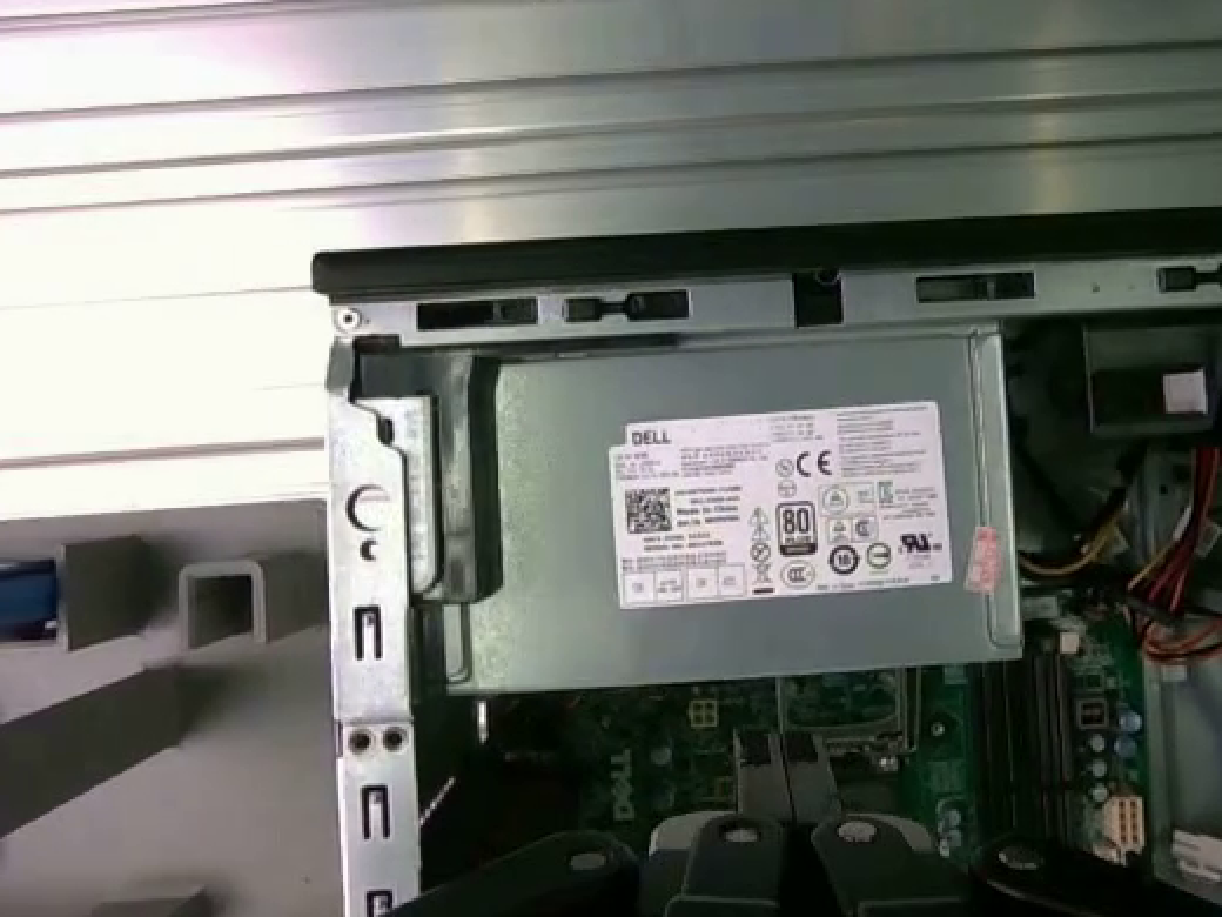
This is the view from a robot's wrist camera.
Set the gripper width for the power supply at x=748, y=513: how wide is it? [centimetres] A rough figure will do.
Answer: 8 centimetres or so.
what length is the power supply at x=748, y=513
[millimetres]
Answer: Estimated 134 millimetres.
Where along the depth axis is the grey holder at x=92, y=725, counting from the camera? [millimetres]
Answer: 306 millimetres or so.
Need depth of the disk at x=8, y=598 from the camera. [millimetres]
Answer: It's 304 millimetres away.
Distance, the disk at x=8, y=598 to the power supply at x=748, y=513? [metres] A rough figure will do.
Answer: Roughly 0.26 metres.
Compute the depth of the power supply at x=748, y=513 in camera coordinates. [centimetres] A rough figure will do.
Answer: It's roughly 22 centimetres from the lens.
